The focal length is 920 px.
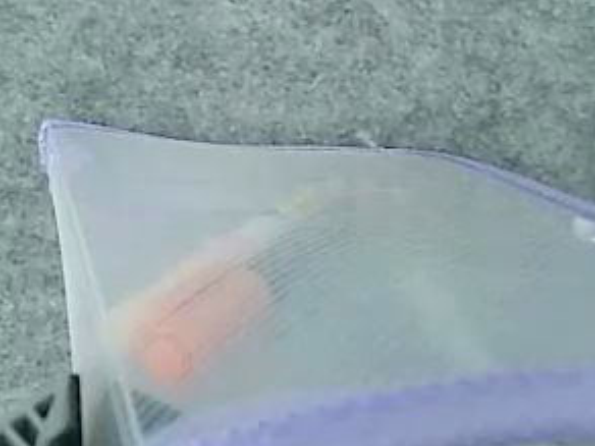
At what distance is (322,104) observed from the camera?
0.311m

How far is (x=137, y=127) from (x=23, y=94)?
1.54 inches

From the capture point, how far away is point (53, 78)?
0.975ft

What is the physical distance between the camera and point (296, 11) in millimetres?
319

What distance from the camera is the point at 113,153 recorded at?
28.4 cm

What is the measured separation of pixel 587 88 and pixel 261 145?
112 millimetres

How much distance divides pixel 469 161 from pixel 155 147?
10.3cm

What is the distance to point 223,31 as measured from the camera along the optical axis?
31.2 centimetres

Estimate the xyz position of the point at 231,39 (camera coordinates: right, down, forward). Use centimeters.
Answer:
(-2.2, -6.2, 31.2)

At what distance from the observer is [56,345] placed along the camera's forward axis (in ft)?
0.895

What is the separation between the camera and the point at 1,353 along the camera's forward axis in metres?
0.269

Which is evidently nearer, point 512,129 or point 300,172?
point 300,172

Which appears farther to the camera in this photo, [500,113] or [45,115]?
[500,113]

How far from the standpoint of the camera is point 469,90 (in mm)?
321

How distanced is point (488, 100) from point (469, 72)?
1.2cm

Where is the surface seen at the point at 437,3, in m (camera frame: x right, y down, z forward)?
(0.047, -0.075, 0.329)
